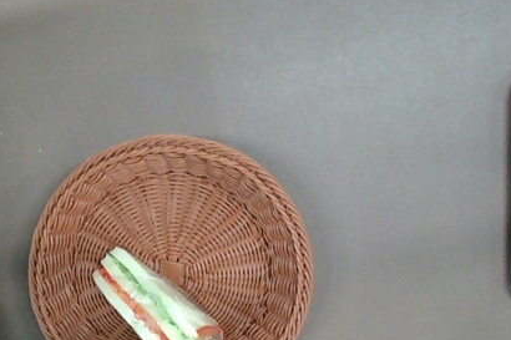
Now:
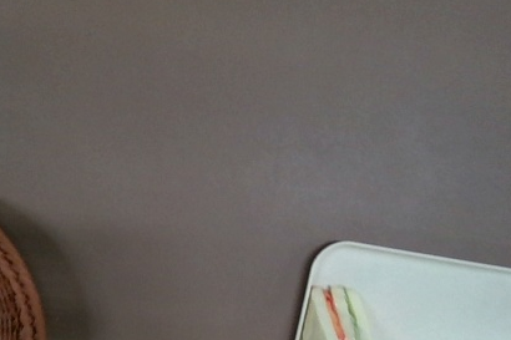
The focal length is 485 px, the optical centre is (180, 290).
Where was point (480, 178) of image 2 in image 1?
out of view
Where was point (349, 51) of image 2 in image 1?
out of view
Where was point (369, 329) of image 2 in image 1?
out of view
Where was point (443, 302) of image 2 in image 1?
out of view
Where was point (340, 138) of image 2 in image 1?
out of view
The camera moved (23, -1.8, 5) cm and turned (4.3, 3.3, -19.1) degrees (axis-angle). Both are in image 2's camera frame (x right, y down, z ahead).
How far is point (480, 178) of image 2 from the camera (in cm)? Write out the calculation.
Same point in image 1: out of view, so can't triangulate
Depth ~ 45.9 cm
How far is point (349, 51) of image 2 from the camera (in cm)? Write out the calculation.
Same point in image 1: out of view, so can't triangulate
Depth ~ 44.0 cm
